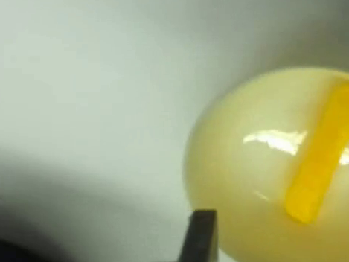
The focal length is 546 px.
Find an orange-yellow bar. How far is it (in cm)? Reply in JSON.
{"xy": [328, 153], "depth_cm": 19.1}
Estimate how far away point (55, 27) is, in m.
0.195
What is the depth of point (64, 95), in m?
0.209
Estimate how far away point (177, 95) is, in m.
0.203
